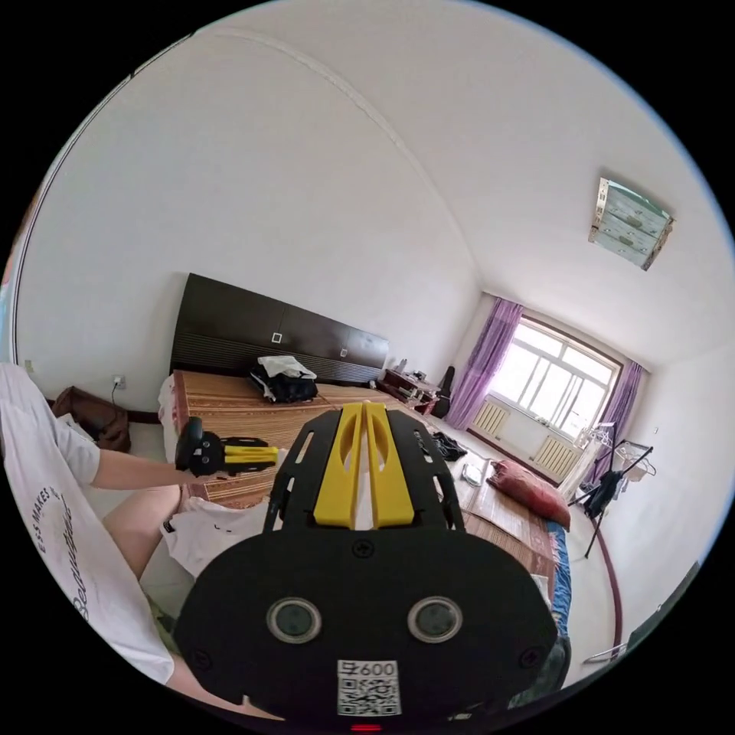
I want the depth gap: how far behind the point at (378, 232) is the point at (543, 325) in metres? Round it.
1.8 m
How far off is the point at (241, 315) from whoever took this picture in metres? Round it.
1.4 m
farther from camera: the point at (233, 418) or the point at (556, 383)?
the point at (556, 383)
depth of the point at (539, 345) relative to the point at (294, 233), how much more
[metres] Round it.
2.5 m
What's the as-the-crow-flies distance from the point at (294, 233) to the point at (543, 325) in metres? Round it.
5.0 m
